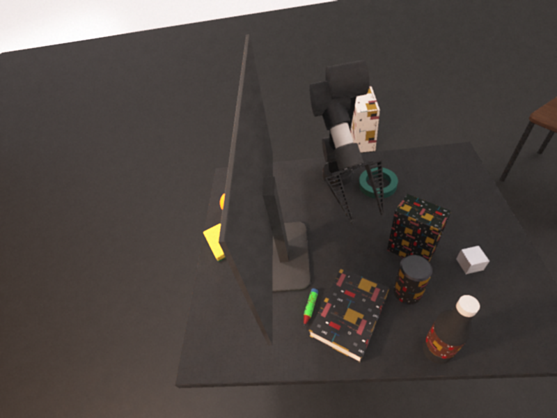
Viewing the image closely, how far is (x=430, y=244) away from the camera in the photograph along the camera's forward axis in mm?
759

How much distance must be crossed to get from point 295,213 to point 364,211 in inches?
8.17

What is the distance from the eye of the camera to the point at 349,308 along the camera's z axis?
0.759 meters

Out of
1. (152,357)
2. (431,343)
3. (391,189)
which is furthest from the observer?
(152,357)

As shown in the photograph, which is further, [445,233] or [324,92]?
[445,233]

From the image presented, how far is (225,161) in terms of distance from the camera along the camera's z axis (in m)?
2.521

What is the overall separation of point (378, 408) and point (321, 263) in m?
0.868

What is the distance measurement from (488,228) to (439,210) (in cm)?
25.2

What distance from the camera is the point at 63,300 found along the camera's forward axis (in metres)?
1.902

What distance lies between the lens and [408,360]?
702 millimetres

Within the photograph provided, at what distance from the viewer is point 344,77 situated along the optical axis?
707 millimetres

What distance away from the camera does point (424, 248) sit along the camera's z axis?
78.1 centimetres

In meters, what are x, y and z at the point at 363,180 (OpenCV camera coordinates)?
(0.267, -0.091, 1.031)

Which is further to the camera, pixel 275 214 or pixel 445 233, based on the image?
pixel 445 233

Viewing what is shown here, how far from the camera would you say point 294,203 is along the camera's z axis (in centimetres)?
104.1

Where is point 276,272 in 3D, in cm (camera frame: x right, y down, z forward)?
(-0.5, 17.0, 87.5)

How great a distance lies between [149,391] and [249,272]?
1386 mm
